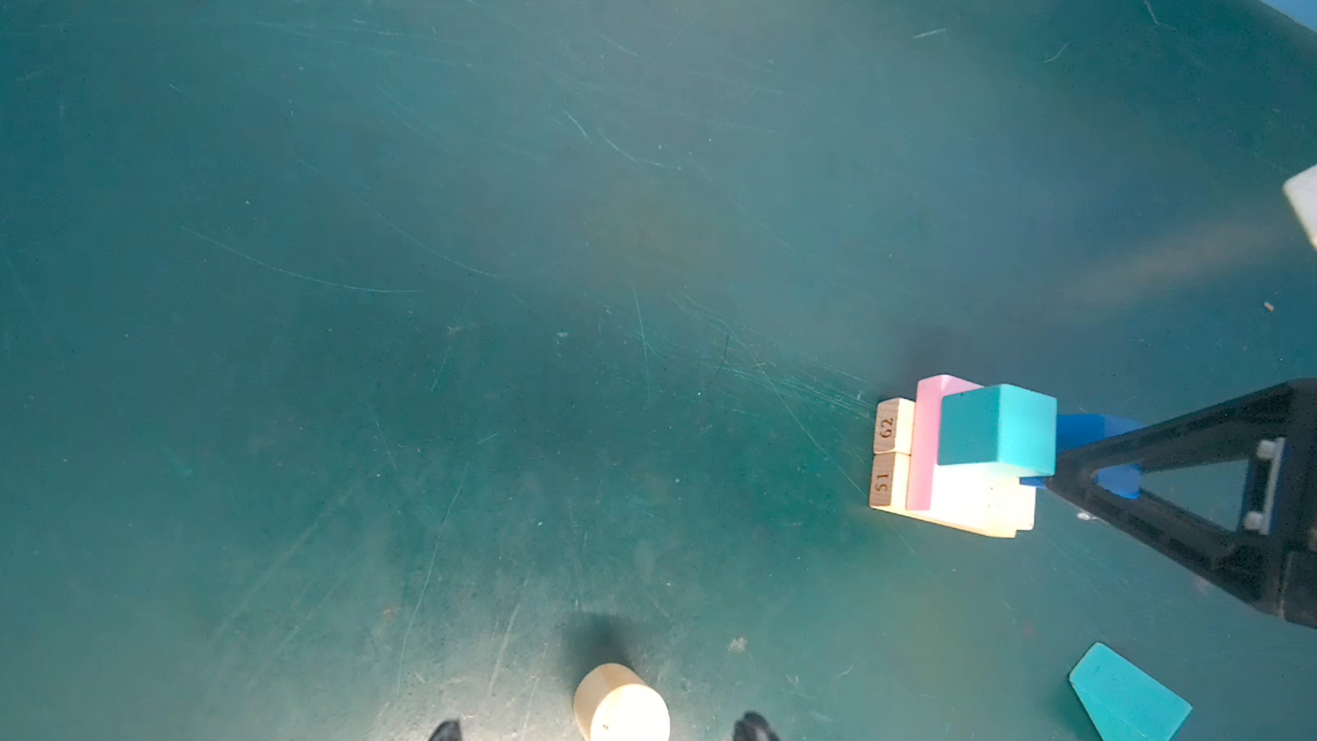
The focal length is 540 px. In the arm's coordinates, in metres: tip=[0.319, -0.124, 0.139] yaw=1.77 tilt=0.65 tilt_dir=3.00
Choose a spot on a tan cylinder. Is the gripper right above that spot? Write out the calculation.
Tan cylinder: at (621, 719)
Spot straight below the gripper: (512, 606)
Offset right in the image ~ 0.037 m
Offset up in the image ~ -0.033 m
Image right, in the arm's axes = (cos(yaw), sin(yaw)) = (cos(1.77), sin(1.77)) = (-0.198, 0.980)
Image up, in the arm's axes = (-sin(yaw), cos(yaw)) = (-0.980, -0.198)
Move = offset right * image right + offset up * image up = 0.037 * (-0.198, 0.980) + (-0.033) * (-0.980, -0.198) = (0.025, 0.043) m
New position = tip + move = (0.319, -0.124) + (0.025, 0.043) = (0.344, -0.081) m
Length of the move = sqrt(0.025**2 + 0.043**2) = 0.050 m
Lined up (within 0.02 m)? 0.050 >= 0.02, so no
